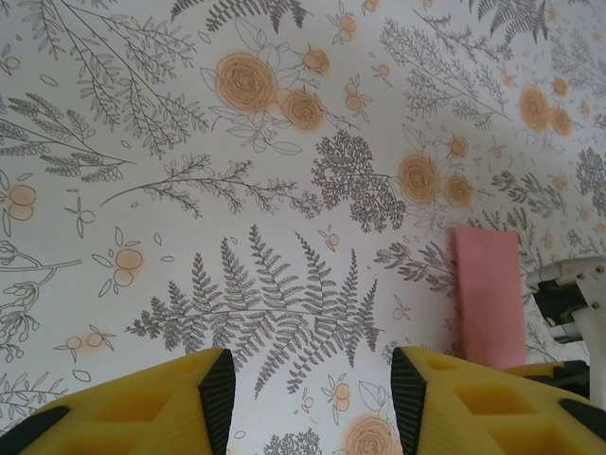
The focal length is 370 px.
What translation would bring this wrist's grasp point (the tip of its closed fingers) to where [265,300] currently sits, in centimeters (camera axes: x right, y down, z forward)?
(-2.7, 1.0, 13.3)

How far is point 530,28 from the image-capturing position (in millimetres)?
372

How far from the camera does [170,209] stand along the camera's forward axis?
8.23 inches

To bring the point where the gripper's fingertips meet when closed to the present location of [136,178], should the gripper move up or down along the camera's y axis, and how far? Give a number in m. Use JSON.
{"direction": "up", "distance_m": 0.062}

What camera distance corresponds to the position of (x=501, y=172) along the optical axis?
1.081ft

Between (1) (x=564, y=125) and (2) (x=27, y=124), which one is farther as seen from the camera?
(1) (x=564, y=125)

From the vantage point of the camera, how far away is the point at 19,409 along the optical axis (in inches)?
6.75

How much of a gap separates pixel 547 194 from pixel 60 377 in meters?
0.410

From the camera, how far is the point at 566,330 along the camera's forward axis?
188 mm

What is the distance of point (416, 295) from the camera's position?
27.5 cm

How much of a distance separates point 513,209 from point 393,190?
0.443 ft

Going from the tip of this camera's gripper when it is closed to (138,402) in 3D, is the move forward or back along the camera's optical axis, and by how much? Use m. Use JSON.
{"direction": "back", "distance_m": 0.023}

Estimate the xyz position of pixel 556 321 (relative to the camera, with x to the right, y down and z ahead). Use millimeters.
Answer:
(132, 49, 193)

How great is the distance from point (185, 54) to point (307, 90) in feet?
0.267

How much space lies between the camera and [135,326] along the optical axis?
0.640 ft

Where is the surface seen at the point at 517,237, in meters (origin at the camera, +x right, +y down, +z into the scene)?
(0.189, 0.008, 0.327)

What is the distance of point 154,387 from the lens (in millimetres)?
70

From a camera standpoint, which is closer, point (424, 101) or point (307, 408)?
point (307, 408)

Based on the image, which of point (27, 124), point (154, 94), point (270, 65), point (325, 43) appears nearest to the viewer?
point (27, 124)

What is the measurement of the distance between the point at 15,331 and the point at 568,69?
0.523 metres

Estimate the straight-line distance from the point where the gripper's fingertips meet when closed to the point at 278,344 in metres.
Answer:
0.140

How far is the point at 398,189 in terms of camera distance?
0.914 ft

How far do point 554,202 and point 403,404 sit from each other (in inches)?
14.08

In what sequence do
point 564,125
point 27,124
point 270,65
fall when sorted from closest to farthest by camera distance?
point 27,124 → point 270,65 → point 564,125

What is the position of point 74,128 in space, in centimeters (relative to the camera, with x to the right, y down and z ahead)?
(-12.2, -5.2, 19.3)

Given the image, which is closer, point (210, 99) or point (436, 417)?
point (436, 417)

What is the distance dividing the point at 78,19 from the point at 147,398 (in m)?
0.216
